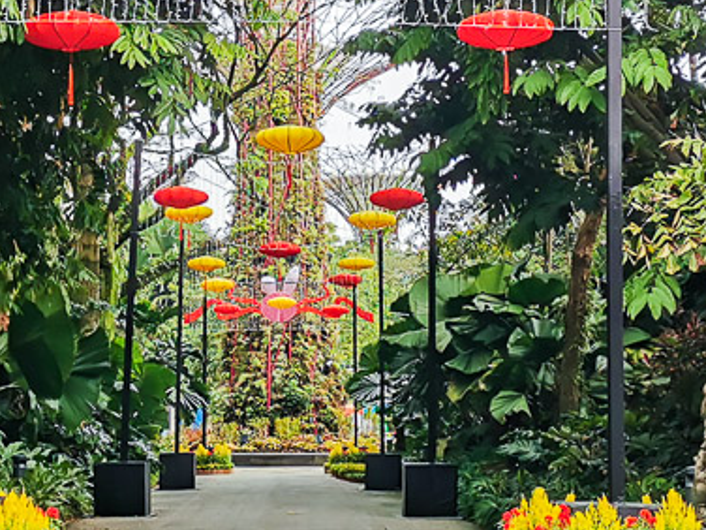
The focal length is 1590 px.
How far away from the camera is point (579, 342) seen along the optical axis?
19607mm

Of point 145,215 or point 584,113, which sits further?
point 145,215

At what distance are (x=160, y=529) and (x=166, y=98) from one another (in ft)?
21.3

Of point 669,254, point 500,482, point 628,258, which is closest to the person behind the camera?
point 669,254

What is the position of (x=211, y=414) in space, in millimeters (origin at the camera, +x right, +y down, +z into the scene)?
(-3851, 4045, 43494)

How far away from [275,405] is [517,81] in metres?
30.3

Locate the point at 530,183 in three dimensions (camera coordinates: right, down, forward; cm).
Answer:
(197, -91, 1768)

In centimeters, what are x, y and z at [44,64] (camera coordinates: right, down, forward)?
(-292, -189, 1495)

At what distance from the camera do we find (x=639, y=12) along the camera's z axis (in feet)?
51.4

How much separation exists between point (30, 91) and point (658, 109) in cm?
659

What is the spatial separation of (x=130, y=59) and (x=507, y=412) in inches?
369

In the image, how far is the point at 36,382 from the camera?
773 inches

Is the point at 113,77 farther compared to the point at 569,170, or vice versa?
the point at 569,170

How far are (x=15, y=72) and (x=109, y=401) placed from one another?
1107 cm

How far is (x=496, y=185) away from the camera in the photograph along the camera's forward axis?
58.5ft

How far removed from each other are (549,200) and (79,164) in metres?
5.19

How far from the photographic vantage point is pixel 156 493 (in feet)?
89.0

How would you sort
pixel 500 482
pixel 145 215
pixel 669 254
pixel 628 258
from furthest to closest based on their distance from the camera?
pixel 145 215
pixel 500 482
pixel 628 258
pixel 669 254

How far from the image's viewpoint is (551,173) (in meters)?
17.5

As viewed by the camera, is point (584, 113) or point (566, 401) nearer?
point (584, 113)

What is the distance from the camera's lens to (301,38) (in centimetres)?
2625

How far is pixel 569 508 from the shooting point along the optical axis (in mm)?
10332

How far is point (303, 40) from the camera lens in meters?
26.5
